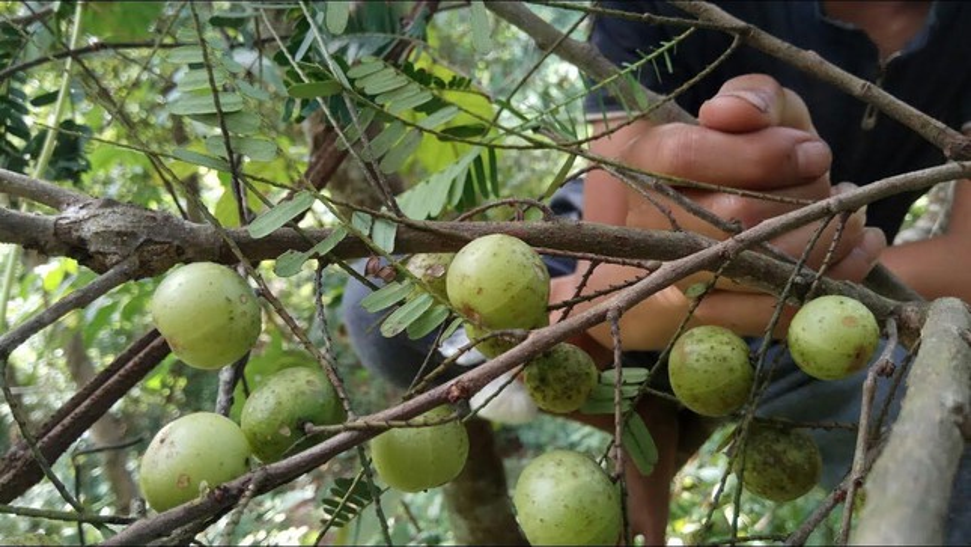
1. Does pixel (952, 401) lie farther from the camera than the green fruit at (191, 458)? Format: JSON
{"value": false}
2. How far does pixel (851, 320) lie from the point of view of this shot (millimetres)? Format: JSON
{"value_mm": 371}
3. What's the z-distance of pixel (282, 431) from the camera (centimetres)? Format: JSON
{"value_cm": 35.3}
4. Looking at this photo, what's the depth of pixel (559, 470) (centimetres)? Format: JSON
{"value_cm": 33.7}
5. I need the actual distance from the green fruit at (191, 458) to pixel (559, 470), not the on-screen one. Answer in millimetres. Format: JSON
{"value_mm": 93}
